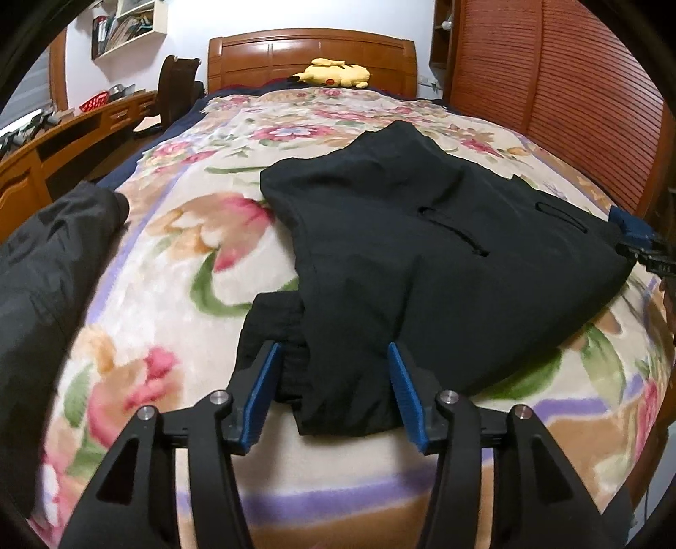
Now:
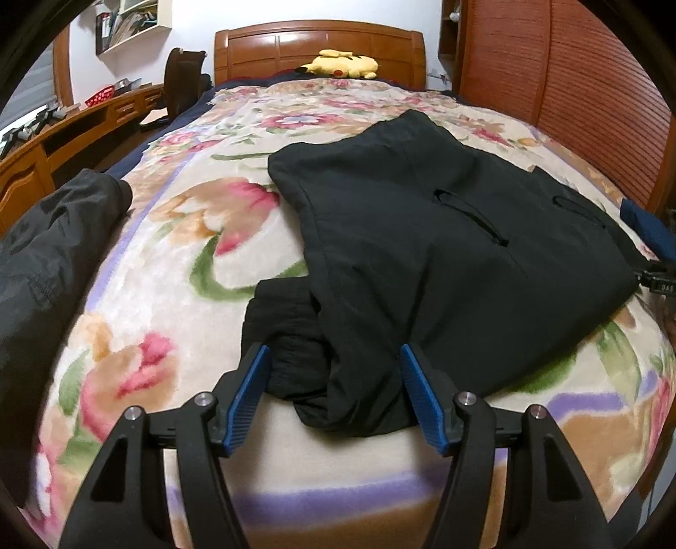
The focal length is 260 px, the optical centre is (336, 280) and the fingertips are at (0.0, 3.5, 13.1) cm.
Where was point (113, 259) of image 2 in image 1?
[112, 273]
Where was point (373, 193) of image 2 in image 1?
[361, 214]
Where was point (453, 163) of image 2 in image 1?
[437, 179]
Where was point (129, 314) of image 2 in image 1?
[132, 329]
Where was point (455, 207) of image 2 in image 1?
[439, 222]
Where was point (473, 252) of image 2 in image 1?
[455, 263]
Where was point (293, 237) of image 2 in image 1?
[287, 254]
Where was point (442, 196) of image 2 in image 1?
[426, 212]
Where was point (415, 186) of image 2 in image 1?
[401, 203]
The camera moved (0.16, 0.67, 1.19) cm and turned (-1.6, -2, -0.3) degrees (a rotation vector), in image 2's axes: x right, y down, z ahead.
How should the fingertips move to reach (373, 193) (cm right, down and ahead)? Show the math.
In image 1: (361, 214)
Lens distortion: too large to triangulate
Estimated depth ≈ 19.0 cm
Right of the camera ≈ 2.8 cm
Down from the camera ≈ -6.7 cm
Offset = (right, down, depth) − fingertips = (2.8, -6.7, 19.0) − (0.0, 3.5, 13.1) = (2.8, -10.2, 5.9) cm
Is that point where the fingertips would close? no
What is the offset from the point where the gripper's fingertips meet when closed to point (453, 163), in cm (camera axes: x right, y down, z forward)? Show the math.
In image 1: (437, 179)
Lens distortion: too large to triangulate
Estimated depth ≈ 22.9 cm
Right of the camera ≈ 12.1 cm
Down from the camera ≈ -12.1 cm
Offset = (right, down, depth) − fingertips = (12.1, -12.1, 22.9) − (0.0, 3.5, 13.1) = (12.1, -15.6, 9.8) cm
Is that point where the fingertips would close? no
